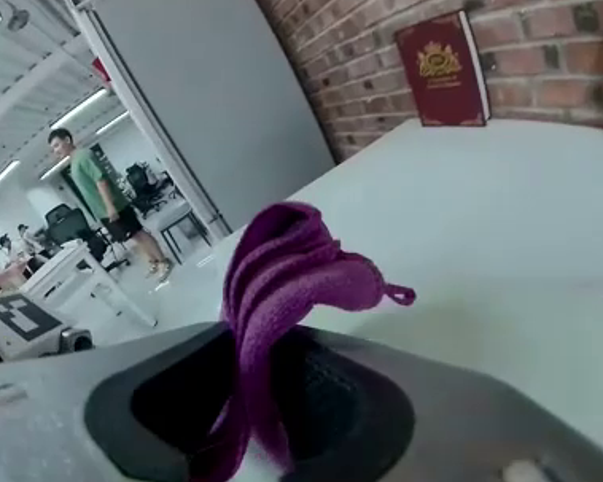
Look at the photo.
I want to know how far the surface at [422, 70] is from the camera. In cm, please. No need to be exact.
41
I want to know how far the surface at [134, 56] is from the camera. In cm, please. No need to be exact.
47
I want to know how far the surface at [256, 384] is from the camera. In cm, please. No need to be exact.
9
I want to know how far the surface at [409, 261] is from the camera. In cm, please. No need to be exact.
27
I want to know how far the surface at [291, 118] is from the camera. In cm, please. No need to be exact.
79
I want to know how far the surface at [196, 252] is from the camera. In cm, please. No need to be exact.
227
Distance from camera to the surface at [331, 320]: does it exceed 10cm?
yes
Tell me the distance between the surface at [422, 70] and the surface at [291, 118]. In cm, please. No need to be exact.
49
